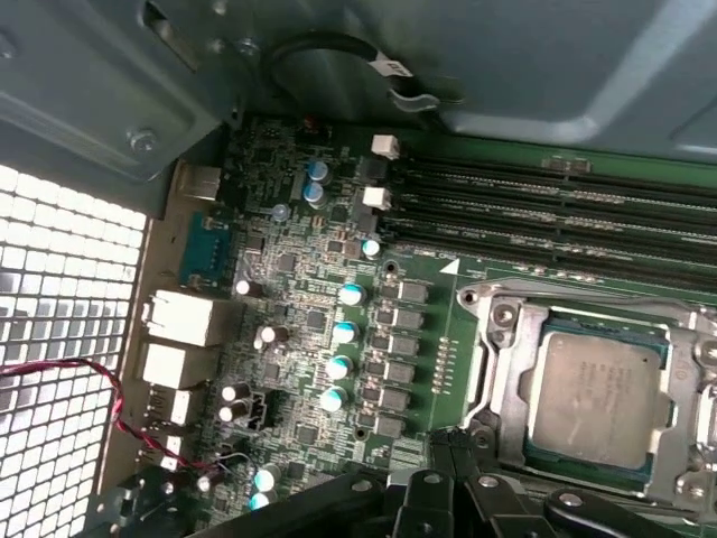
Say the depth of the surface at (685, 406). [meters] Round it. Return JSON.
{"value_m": 0.15}

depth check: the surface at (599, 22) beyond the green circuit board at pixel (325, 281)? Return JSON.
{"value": false}

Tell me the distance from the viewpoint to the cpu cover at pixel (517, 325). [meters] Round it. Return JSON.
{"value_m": 0.16}

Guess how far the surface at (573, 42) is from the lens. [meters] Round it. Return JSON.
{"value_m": 0.12}

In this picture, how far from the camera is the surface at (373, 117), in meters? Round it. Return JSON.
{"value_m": 0.18}

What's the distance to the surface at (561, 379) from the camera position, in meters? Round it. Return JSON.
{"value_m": 0.15}

